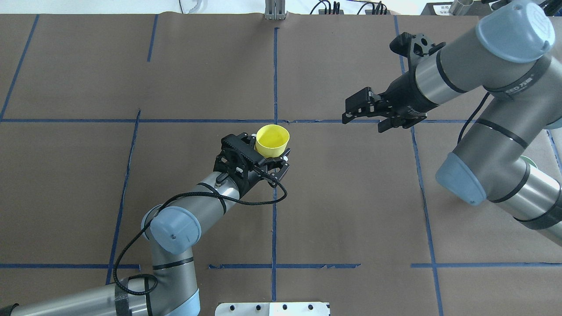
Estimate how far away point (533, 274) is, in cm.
75.8
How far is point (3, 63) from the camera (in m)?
0.961
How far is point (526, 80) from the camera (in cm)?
39.9
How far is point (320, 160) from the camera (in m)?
0.855
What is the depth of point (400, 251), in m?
0.770
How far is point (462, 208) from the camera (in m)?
0.811
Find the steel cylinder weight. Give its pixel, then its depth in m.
(458, 7), 1.077 m
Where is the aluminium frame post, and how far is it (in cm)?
(275, 9), 99.2 cm
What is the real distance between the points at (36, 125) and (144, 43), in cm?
39.6
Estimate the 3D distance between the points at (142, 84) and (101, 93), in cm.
12.6
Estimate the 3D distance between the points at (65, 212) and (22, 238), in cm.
11.2
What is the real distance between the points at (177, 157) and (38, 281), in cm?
43.3
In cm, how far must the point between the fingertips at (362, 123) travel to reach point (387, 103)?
10.9
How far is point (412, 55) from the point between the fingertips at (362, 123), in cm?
17.7
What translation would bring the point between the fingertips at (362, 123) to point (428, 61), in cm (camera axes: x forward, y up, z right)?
-18.2, 7.3, 5.1
